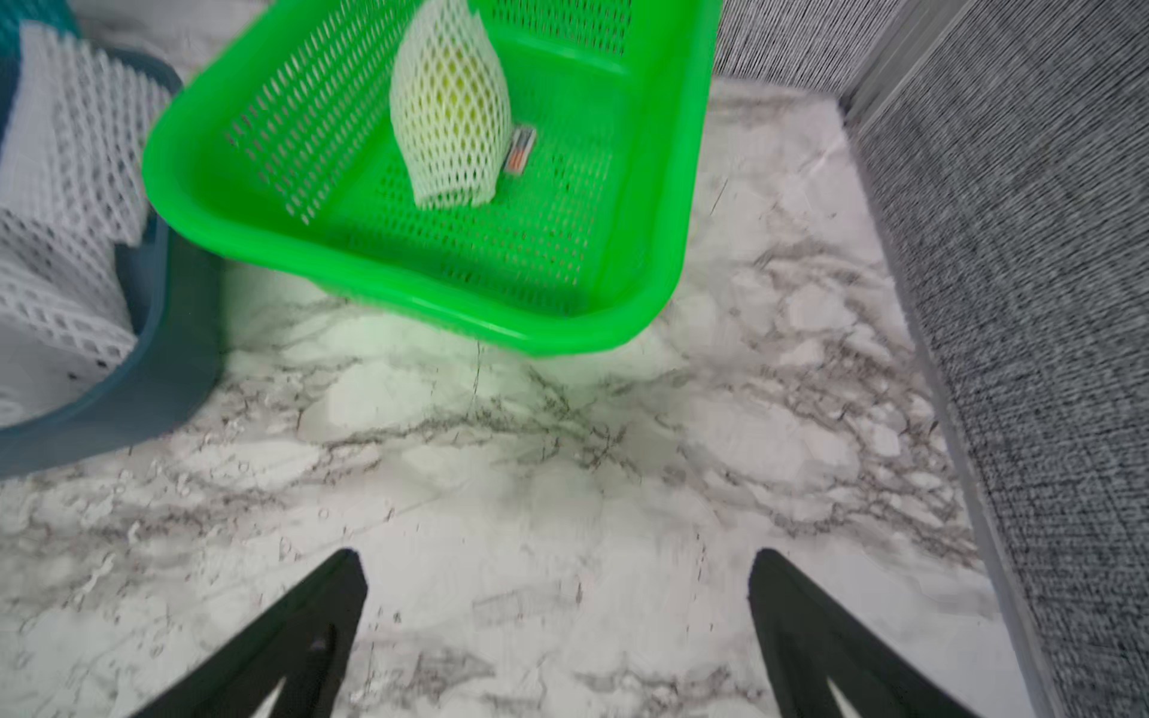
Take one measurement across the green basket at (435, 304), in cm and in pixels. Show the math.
Real span: about 26.8 cm
Edges: (143, 178), (695, 178)
Apparent span = 695 - 143 = 552 px
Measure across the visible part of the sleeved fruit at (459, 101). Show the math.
Real span: about 8.2 cm
Edges: (391, 107), (508, 98)
Apparent span = sqrt((508 - 391)^2 + (107 - 98)^2) = 117 px
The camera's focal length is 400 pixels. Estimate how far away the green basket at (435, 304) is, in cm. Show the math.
Distance = focal length * real span / apparent span = 400 * 26.8 / 552 = 19.4 cm
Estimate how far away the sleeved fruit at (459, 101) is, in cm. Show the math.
Distance = focal length * real span / apparent span = 400 * 8.2 / 117 = 28.0 cm
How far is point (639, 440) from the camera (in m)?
0.259
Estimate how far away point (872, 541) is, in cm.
24.7
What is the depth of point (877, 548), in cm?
24.6
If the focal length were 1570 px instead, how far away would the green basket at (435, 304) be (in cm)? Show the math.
Distance = focal length * real span / apparent span = 1570 * 26.8 / 552 = 76.2 cm
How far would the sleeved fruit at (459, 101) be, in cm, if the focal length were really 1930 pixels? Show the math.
Distance = focal length * real span / apparent span = 1930 * 8.2 / 117 = 135.3 cm
